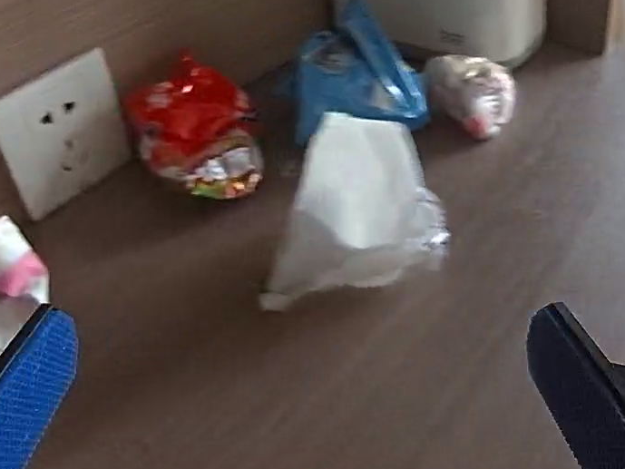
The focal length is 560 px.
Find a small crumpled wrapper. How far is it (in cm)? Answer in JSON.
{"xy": [471, 93], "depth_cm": 33.1}
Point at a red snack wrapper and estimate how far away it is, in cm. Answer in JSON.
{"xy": [194, 131], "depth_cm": 31.9}
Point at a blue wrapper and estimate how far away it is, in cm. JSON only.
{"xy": [359, 79], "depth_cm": 32.2}
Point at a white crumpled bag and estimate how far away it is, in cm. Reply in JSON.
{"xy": [355, 216], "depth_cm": 21.0}
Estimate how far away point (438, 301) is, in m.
0.243
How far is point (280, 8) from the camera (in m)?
0.442
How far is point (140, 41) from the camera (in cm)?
35.5
